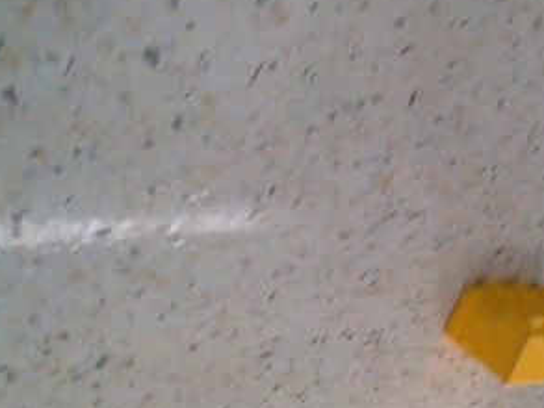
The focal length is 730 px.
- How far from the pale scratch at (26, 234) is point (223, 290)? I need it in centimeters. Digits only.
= 5.2
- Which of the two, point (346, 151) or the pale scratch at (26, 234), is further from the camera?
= point (346, 151)
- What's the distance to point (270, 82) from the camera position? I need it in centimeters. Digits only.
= 17.0
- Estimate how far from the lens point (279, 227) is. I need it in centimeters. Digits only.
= 18.9
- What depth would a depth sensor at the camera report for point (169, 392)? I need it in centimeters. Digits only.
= 19.4
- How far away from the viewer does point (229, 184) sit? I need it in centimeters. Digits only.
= 17.6
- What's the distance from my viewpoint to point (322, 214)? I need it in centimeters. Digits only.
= 19.4
